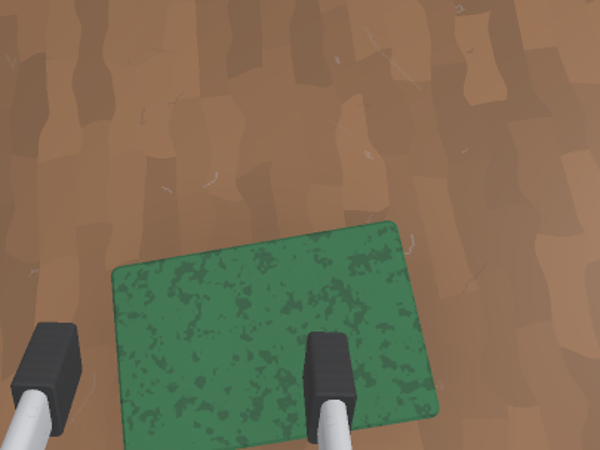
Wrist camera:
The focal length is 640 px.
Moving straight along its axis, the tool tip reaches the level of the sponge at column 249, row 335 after 24mm.
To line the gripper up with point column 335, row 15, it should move 46mm to the right and 44mm up.
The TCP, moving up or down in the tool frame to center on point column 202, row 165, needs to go 2mm up.
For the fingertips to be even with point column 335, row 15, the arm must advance 136mm.
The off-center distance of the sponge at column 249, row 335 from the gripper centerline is 13mm to the right.
